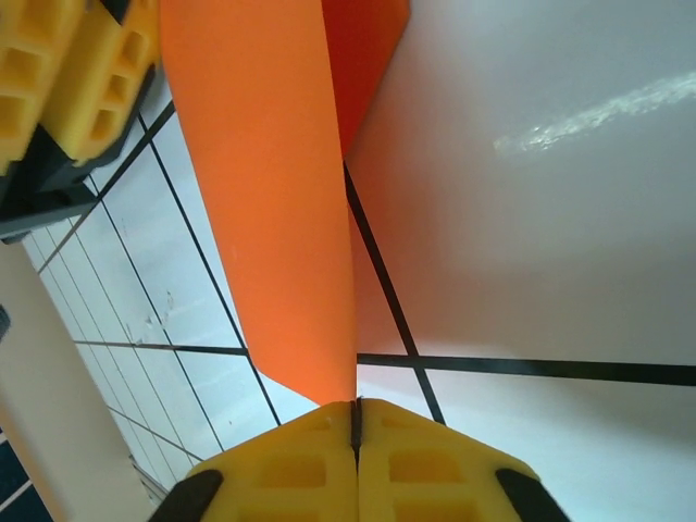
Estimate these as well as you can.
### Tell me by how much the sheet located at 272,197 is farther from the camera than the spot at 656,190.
2.1 in.

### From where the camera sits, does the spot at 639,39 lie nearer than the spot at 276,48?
Yep.

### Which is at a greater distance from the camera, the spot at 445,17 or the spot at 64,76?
The spot at 64,76.

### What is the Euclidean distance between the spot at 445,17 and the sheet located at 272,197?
2.4 in.

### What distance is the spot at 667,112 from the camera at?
2.4 in.

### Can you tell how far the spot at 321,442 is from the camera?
2.8 in.

